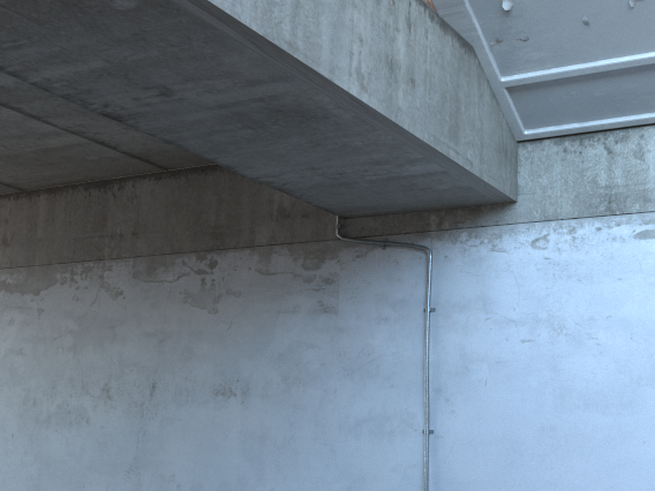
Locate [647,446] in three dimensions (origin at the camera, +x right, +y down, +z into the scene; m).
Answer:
(1.62, 1.02, 5.22)

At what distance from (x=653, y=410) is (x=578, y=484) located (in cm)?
54

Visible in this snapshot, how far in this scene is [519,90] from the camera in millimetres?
5567

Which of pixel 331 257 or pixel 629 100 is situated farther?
pixel 331 257

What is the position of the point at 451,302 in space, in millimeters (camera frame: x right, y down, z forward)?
(707, 328, 5890)

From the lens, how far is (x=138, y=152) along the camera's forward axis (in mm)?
6691

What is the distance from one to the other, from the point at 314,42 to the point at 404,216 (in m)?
2.39

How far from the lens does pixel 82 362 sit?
283 inches

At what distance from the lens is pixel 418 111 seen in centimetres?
469

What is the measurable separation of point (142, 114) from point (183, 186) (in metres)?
2.61

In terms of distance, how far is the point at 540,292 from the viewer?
5.65m

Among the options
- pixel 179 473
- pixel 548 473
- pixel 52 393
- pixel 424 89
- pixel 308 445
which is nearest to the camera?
pixel 424 89

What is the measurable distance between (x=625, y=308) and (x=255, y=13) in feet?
9.28

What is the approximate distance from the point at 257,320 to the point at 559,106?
7.48ft

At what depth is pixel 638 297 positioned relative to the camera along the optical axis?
17.7 feet

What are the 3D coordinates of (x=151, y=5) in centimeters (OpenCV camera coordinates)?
(-57, -78, 333)

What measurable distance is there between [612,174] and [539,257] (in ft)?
1.91

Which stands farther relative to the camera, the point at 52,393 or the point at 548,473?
the point at 52,393

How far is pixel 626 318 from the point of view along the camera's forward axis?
5.39 m

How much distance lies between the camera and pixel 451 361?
19.1 feet

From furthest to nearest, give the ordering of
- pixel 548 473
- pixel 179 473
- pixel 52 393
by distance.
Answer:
pixel 52 393 → pixel 179 473 → pixel 548 473

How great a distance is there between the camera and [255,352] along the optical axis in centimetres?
648

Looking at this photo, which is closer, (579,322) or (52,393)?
(579,322)
